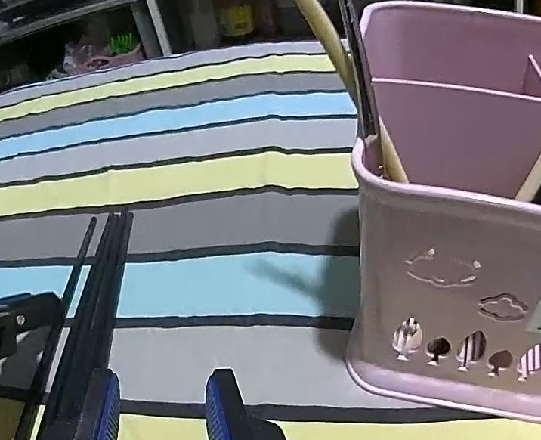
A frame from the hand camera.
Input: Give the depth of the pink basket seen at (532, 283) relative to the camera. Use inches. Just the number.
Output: 5.3
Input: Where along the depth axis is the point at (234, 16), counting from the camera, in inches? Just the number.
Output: 55.5
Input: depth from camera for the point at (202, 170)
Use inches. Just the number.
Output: 13.5
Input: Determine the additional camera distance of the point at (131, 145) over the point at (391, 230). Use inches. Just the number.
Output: 9.7
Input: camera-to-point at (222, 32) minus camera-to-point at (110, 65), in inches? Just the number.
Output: 10.9
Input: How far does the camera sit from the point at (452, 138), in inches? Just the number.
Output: 6.3
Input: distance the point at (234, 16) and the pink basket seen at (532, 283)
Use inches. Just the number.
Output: 57.3
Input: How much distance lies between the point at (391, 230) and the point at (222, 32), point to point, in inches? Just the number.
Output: 57.1
